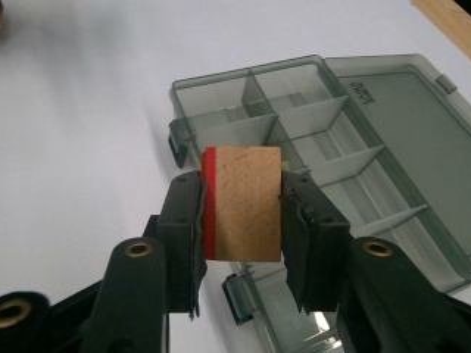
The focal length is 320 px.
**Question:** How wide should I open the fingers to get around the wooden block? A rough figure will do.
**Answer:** Probably around 2 centimeters.

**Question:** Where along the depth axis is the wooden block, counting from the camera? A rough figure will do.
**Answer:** The camera is 8 centimeters from the wooden block.

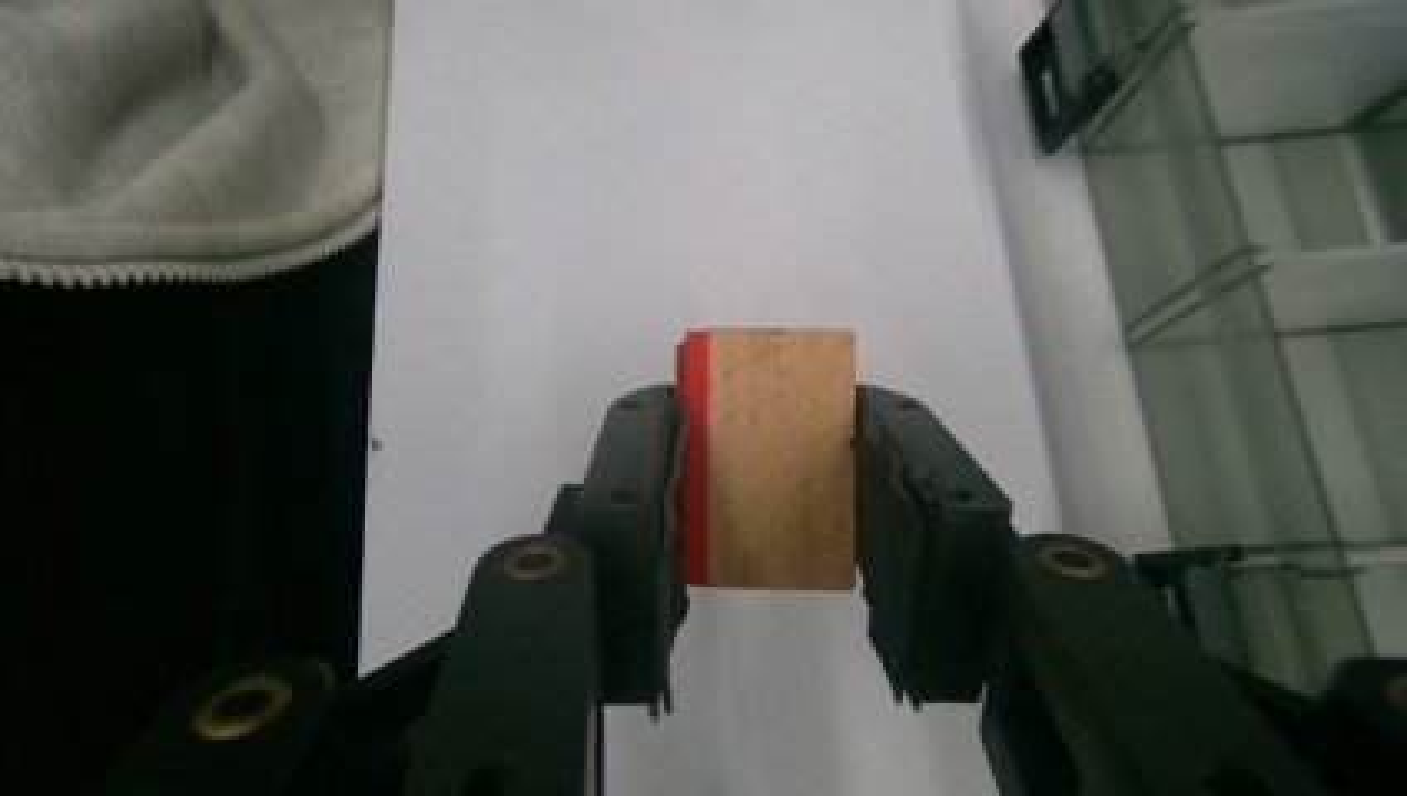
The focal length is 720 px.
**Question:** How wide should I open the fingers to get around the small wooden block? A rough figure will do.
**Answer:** Probably around 2 centimeters.

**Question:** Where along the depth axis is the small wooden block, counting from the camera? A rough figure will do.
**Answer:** The camera is 8 centimeters from the small wooden block.

